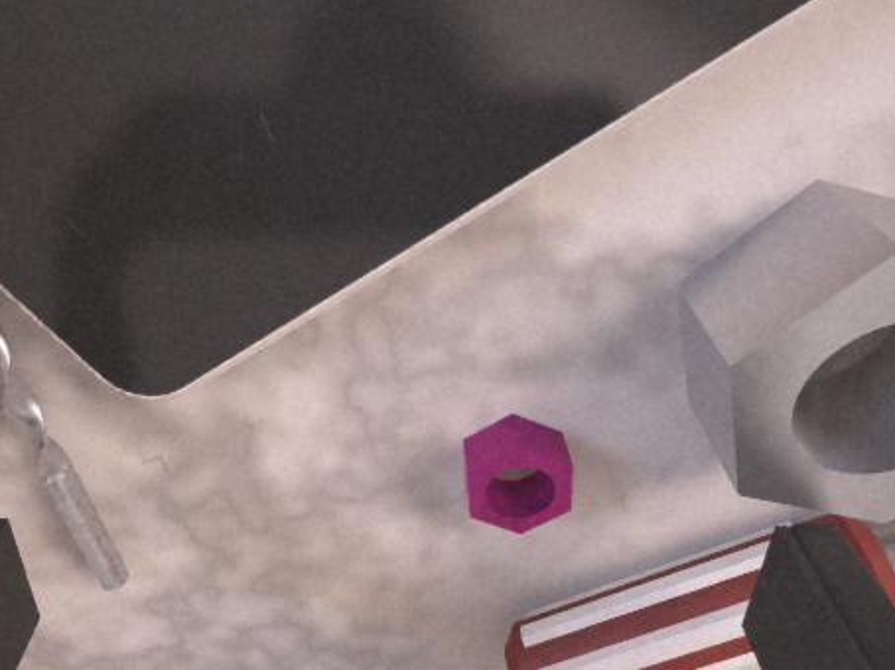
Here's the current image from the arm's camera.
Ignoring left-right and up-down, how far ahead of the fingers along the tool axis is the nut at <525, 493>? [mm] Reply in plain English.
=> In the pointing direction, the distance still to close between the jaws and the nut at <525, 493> is 17 millimetres.
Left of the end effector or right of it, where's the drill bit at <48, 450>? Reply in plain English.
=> To bring the tool in line with the drill bit at <48, 450>, nudge it left.
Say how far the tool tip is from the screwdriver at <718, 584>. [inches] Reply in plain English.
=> From the fingertips, the distance to the screwdriver at <718, 584> comes to 2 inches.
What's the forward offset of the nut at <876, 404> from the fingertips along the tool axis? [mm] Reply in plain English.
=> Along the gripper's pointing direction, the nut at <876, 404> lies ahead of the fingertips by 12 millimetres.
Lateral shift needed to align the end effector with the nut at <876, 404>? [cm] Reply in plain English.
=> The arm's lateral step to align the jaws with the nut at <876, 404> is 7 centimetres right.
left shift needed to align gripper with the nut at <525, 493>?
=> no
